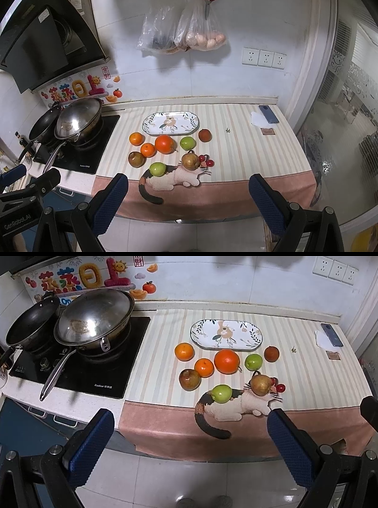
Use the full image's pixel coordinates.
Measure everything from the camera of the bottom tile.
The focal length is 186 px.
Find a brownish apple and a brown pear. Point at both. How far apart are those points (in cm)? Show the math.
Brownish apple: pixel (189, 379), depth ~ 54.1 cm
Brown pear: pixel (260, 384), depth ~ 51.5 cm
Difference in the image plane ~ 20.8 cm
Depth difference = 54.1 - 51.5 = 2.6 cm
Straight-line distance = sqrt(difference in the image plane**2 + depth difference**2) = sqrt(20.8**2 + 2.6**2) = 21.0 cm
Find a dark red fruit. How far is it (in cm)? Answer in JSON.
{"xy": [271, 354], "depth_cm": 61.0}
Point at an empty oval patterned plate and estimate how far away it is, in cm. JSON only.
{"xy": [226, 338], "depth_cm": 70.4}
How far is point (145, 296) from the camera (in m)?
0.811
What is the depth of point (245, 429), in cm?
48.0
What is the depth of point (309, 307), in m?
0.755
